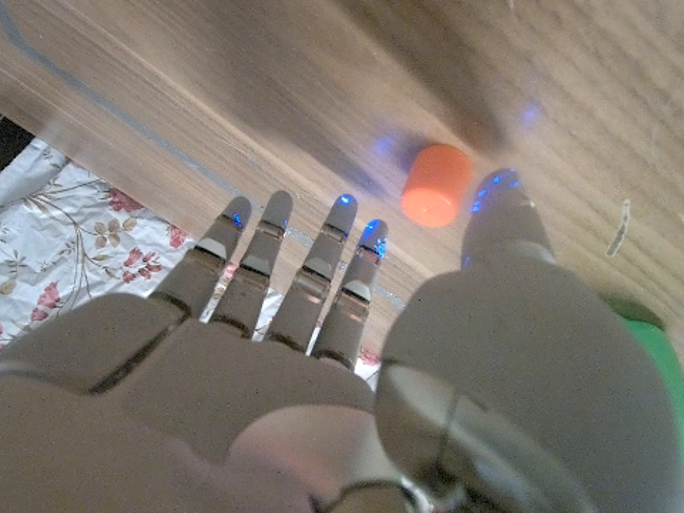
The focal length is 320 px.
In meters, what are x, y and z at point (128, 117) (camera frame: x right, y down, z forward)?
(-0.184, -0.111, 0.259)

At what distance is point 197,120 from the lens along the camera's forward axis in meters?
0.22

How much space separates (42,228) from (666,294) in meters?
0.66

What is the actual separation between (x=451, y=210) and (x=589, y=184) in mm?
52

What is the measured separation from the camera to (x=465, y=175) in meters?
0.15

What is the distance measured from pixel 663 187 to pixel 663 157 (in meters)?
0.01

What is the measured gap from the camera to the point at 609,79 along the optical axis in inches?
4.38

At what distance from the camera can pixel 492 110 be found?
0.436 feet

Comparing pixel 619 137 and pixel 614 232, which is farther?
pixel 614 232

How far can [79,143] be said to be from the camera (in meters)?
0.36

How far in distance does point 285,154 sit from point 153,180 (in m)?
0.24

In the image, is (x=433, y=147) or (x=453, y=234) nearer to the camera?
(x=433, y=147)

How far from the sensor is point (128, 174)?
0.38 m

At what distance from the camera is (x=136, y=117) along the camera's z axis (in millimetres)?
254

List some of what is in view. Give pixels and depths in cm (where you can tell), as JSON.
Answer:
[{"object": "cap", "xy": [435, 181], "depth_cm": 14.7}, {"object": "green ball", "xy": [673, 376]}]

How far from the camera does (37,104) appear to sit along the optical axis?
12.59 inches

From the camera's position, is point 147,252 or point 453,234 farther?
point 147,252

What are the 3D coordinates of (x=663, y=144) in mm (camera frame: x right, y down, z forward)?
(105, -34, 121)
